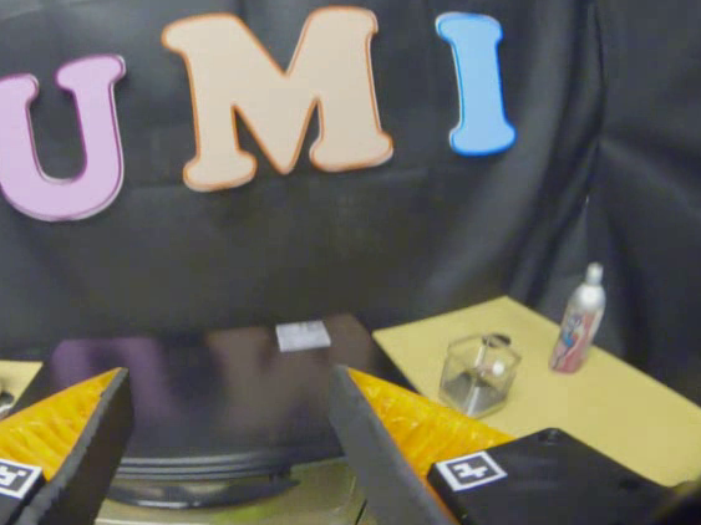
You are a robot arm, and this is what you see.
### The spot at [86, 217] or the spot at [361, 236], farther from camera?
the spot at [361, 236]

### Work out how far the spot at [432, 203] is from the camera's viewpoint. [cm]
76.7 cm

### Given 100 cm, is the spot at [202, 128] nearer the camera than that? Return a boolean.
true

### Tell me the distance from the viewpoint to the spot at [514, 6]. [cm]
68.9 cm

